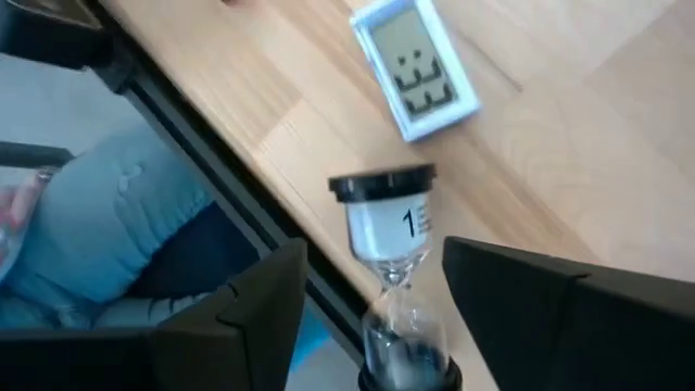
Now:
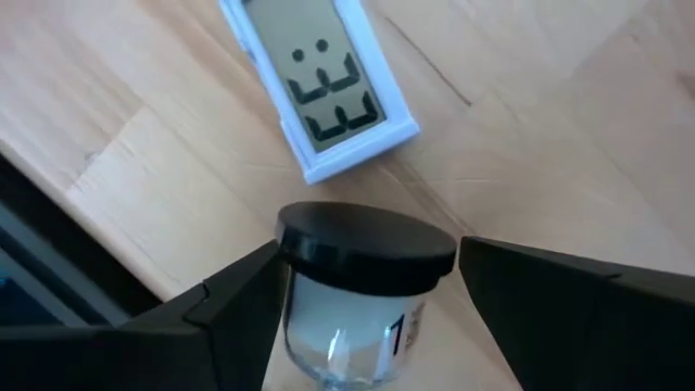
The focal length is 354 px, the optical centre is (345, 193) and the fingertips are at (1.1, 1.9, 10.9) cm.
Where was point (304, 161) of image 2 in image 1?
[403, 127]
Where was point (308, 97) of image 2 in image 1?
[407, 87]
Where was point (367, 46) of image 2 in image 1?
[447, 53]
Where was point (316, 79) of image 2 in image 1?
[413, 76]
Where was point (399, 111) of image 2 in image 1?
[467, 95]
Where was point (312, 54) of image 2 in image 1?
[410, 60]
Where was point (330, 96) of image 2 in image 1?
[421, 86]
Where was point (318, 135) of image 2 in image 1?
[413, 111]
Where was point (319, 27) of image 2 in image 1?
[416, 43]
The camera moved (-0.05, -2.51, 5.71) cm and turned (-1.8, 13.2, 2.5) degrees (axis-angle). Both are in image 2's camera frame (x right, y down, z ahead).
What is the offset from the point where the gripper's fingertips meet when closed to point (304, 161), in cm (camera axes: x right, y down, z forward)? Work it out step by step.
Match in image 1: (403, 127)
Lens distortion: small
Corrected for the turn = (403, 127) rotated by (1.8, -13.2, -2.5) degrees = (318, 115)
Shift in y = 115 − 161 = -46 px
Pixels from centre = 115 − 193 = -78 px
Depth = (focal length × move down − pixels from centre × move ahead) / shift = (354 × (-2.51) − (-78) × 5.71) / (-46) = (-888.54 − (-445.38)) / (-46) = -443.16 / (-46) = 9.6 cm
Right of the camera = (x − centre x) × depth / focal length = (304 − 345) × 9.6 / 354 = -1.1 cm
Down from the camera = (y − centre y) × depth / focal length = (161 − 193) × 9.6 / 354 = -0.9 cm
Offset = (right, down, depth) − fingertips = (-1.1, -0.9, 9.6) − (1.1, 1.9, 10.9) = (-2.2, -2.8, -1.3) cm
Between the fingers? no
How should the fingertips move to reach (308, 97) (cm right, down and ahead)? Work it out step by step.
Match in image 1: (407, 87)
Lens distortion: small
Corrected for the turn = (407, 87) rotated by (1.8, -13.2, -2.5) degrees = (320, 75)
Shift in y = 75 − 97 = -22 px
Pixels from centre = 75 − 193 = -118 px
Depth = (focal length × move down − pixels from centre × move ahead) / shift = (354 × (-2.51) − (-118) × 5.71) / (-22) = (-888.54 − (-673.78)) / (-22) = -214.76 / (-22) = 9.8 cm
Right of the camera = (x − centre x) × depth / focal length = (308 − 345) × 9.8 / 354 = -1.0 cm
Down from the camera = (y − centre y) × depth / focal length = (97 − 193) × 9.8 / 354 = -2.7 cm
Offset = (right, down, depth) − fingertips = (-1.0, -2.7, 9.8) − (1.1, 1.9, 10.9) = (-2.1, -4.6, -1.1) cm
Between the fingers? no
